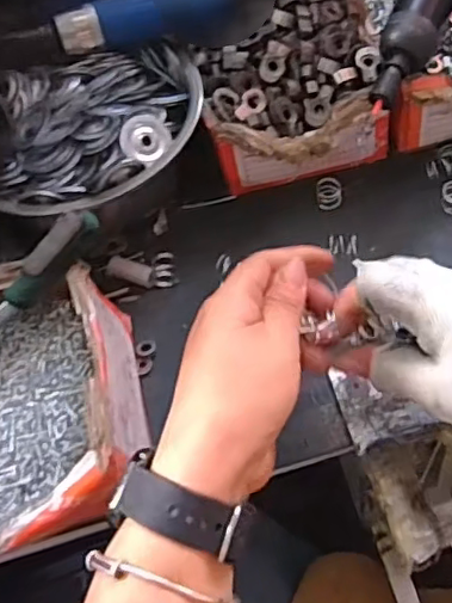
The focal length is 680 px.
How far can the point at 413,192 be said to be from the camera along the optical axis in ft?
1.65

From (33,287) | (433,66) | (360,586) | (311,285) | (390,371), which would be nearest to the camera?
(390,371)

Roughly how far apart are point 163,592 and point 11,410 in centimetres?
17.0

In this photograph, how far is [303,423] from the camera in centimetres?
43.0

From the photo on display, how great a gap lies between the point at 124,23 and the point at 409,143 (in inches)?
9.22

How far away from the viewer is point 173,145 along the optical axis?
1.543ft

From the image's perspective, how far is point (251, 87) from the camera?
487 mm

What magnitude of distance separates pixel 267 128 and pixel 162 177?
3.50 inches

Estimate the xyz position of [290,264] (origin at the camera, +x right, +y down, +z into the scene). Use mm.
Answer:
(35, -20, 361)

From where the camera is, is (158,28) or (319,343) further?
(158,28)

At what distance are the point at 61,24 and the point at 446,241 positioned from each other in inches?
12.52

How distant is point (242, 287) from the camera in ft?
1.15

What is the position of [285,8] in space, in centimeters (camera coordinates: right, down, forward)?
(4.6, -22.6, 50.2)

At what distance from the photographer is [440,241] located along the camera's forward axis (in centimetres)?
48.1

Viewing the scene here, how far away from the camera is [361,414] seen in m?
0.42

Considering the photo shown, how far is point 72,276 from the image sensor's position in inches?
16.57

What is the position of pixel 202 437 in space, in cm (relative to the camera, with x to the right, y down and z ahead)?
(-0.9, 5.8, 31.1)

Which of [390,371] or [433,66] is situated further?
[433,66]

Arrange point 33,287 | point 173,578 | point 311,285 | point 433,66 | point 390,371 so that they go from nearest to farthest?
1. point 173,578
2. point 390,371
3. point 311,285
4. point 33,287
5. point 433,66

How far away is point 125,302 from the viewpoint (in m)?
0.50

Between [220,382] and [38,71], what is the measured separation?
30.1 centimetres

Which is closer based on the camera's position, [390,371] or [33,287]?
[390,371]

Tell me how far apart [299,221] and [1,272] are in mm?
213
